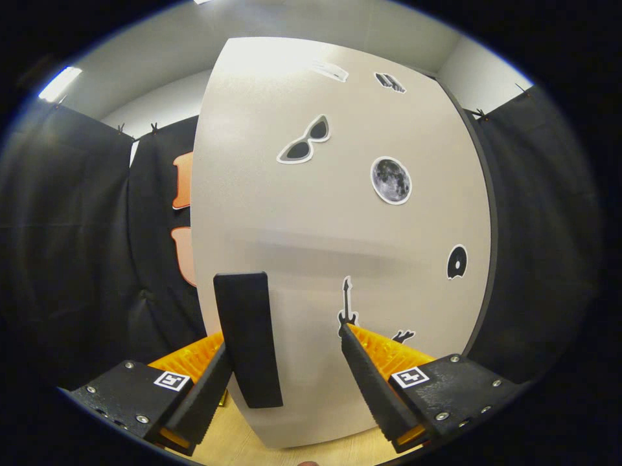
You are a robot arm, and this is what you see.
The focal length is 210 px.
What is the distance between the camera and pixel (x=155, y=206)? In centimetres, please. 76.3 centimetres
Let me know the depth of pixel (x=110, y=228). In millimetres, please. 644 millimetres
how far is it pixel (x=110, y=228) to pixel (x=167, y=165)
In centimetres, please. 43.9 centimetres
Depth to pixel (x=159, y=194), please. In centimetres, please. 76.6 centimetres
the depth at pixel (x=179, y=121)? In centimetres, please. 77.4 centimetres
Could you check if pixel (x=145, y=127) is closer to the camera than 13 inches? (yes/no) no
